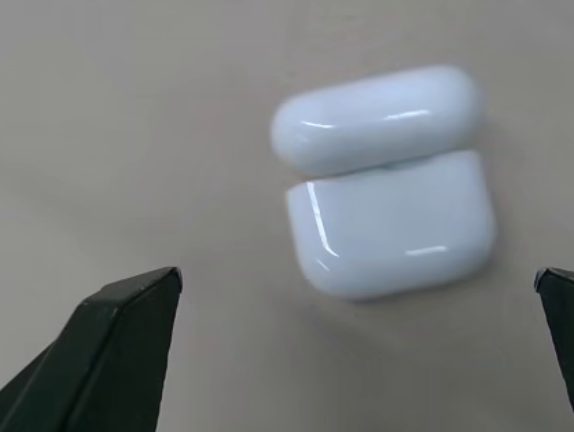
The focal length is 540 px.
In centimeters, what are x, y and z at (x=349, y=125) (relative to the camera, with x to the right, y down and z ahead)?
(1.4, -2.0, 12.1)

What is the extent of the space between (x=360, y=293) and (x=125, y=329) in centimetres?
6.3

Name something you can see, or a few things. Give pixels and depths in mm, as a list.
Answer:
- white case (389, 219): 121 mm

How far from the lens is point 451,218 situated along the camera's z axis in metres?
0.120

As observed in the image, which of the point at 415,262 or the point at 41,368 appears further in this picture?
the point at 415,262

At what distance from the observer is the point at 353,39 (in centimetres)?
15.8

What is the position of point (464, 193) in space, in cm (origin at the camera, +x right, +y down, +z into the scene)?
(4.0, -0.5, 12.1)

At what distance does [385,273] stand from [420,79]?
1.73 inches

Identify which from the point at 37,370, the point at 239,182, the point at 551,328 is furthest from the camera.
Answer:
the point at 239,182

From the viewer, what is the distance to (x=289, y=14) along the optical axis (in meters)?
0.163

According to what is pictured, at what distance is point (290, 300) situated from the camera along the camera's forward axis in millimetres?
131

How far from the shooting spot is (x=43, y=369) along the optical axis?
0.208 feet

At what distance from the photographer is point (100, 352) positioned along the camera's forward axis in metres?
0.066

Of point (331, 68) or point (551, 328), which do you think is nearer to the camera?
point (551, 328)

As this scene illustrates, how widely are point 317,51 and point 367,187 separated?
54mm

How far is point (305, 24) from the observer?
161mm

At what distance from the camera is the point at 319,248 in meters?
0.122
